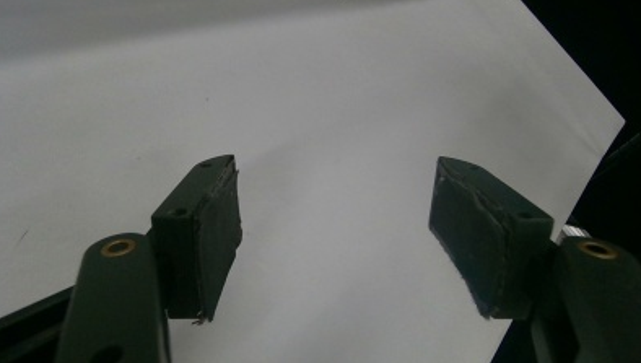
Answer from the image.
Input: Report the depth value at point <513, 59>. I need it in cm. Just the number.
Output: 39.0
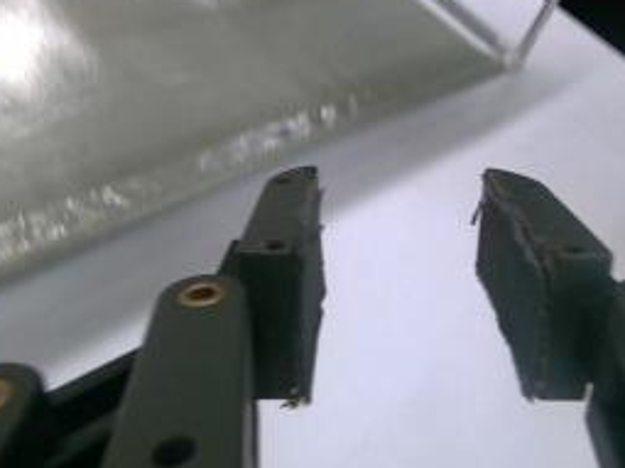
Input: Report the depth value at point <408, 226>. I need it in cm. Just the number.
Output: 29.7
